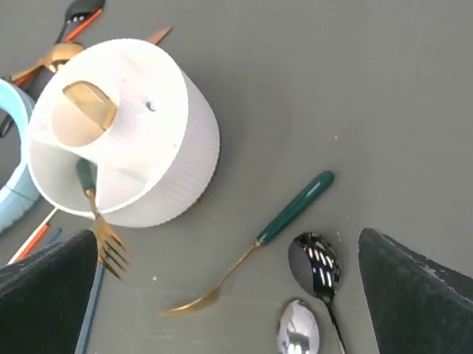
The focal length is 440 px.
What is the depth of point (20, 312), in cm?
9.5
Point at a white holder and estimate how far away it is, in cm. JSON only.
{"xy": [155, 156], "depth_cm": 33.3}
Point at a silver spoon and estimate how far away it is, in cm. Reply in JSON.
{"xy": [299, 336], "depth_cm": 34.5}
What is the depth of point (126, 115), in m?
0.32
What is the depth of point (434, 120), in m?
0.36
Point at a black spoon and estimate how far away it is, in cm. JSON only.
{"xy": [313, 261], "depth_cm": 33.9}
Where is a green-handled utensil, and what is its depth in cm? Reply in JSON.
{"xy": [317, 188], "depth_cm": 36.6}
